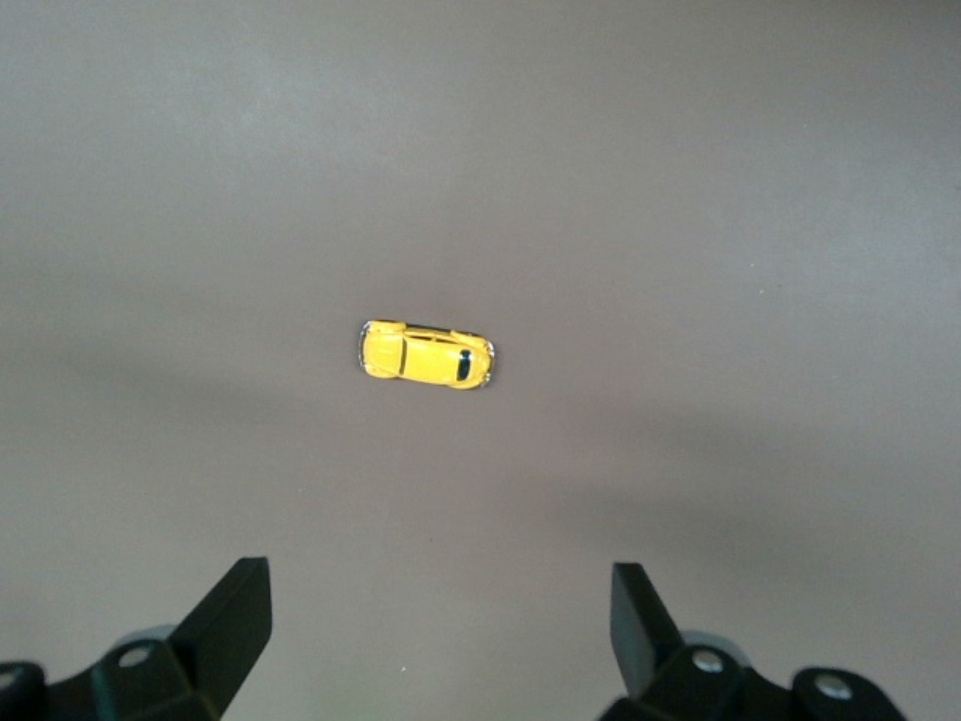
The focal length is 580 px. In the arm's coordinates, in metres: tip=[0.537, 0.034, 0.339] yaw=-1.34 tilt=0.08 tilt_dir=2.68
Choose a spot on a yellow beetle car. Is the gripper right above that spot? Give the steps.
Yellow beetle car: pixel (455, 359)
Going straight down, the gripper lands at: (488, 364)
Gap right in the image ≈ -0.025 m
Gap up in the image ≈ 0.007 m
Image right, in the arm's axes = (cos(yaw), sin(yaw)) = (cos(-1.34), sin(-1.34)) = (0.229, -0.973)
Image up, in the arm's axes = (-sin(yaw), cos(yaw)) = (0.973, 0.229)
Move = gap right · image right + gap up · image up = -0.025 · (0.229, -0.973) + 0.007 · (0.973, 0.229) = (0.001, 0.026) m
Goal = tip + move = (0.537, 0.034) + (0.001, 0.026) = (0.538, 0.060) m
Length of the move = √(0.001² + 0.026²) = 0.026 m
Lined up (within 0.02 m)? 0.026 ≥ 0.02, so no
